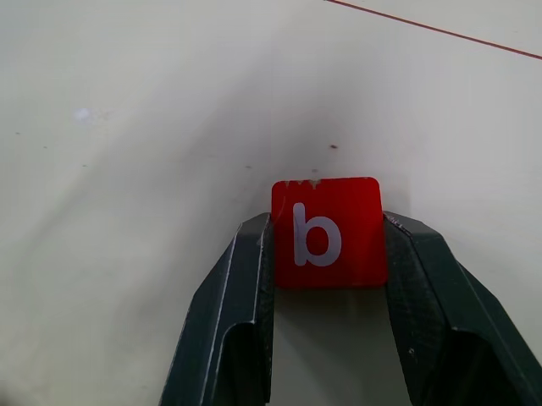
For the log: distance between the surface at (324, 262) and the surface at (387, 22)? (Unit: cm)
approximately 10.5 cm
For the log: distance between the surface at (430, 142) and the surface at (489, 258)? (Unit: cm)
approximately 4.0 cm
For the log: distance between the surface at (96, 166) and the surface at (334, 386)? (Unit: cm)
approximately 10.5 cm
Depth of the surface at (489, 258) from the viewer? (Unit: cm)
approximately 9.0 cm
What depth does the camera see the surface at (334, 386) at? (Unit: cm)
approximately 8.1 cm
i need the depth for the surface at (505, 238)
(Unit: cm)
approximately 9.3 cm
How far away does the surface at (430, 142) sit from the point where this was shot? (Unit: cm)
approximately 10.8 cm
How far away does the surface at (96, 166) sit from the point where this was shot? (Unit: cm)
approximately 12.0 cm
